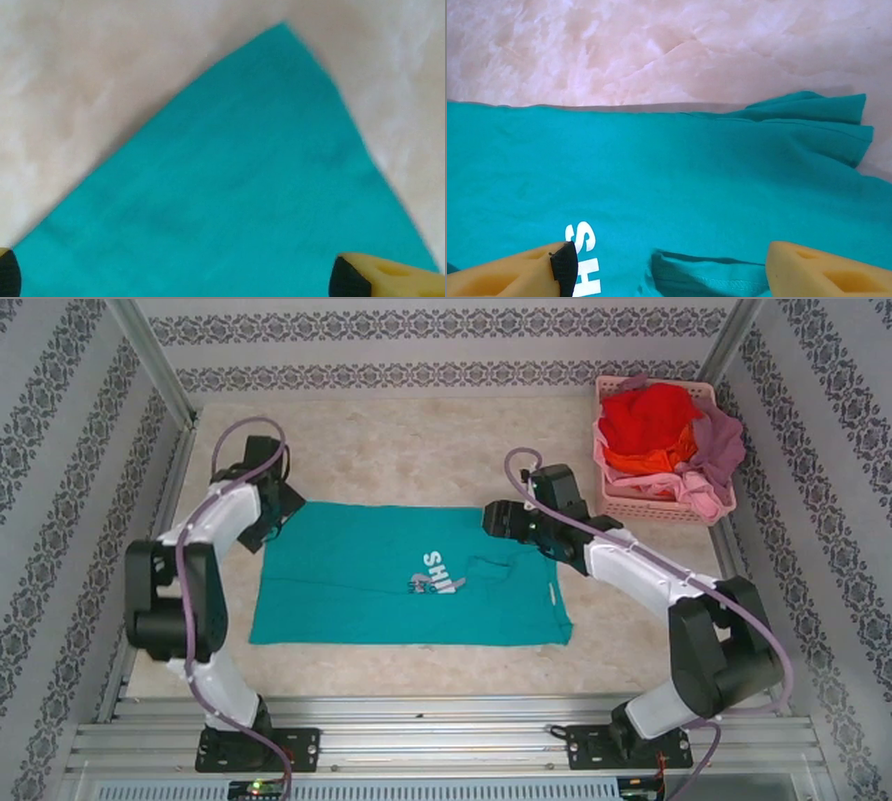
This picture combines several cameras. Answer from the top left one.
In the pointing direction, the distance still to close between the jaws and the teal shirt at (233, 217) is 6.3 centimetres.
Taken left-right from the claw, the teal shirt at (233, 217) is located 2.6 centimetres to the right.
